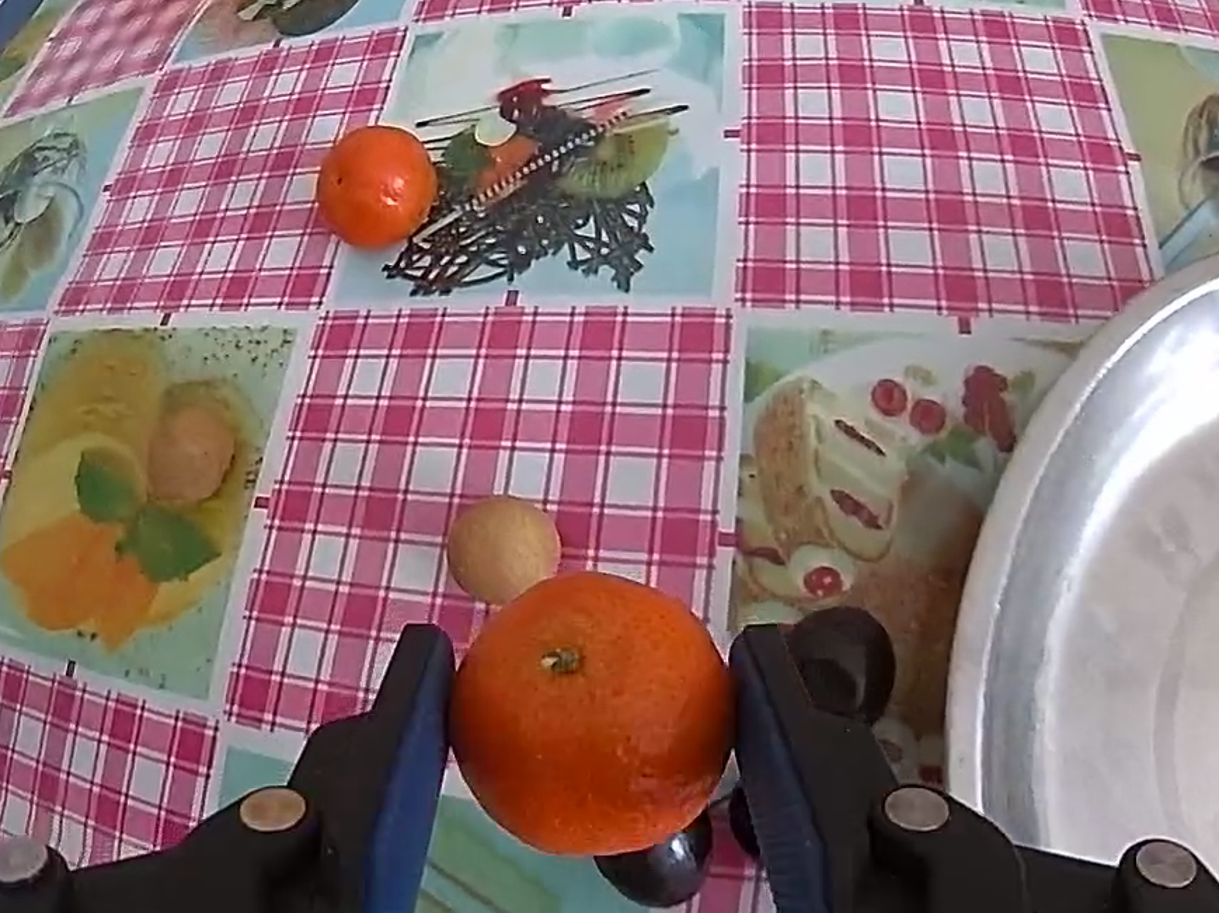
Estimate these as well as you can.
Edge to edge, how wide is the tangerine at (379, 183)?
=> 3.7 centimeters.
Measure how far the tangerine at (379, 183) and the large orange mandarin at (589, 721) are from each other.
=> 18.0 centimeters.
Estimate depth: the large orange mandarin at (589, 721).
=> 10.4 centimeters.
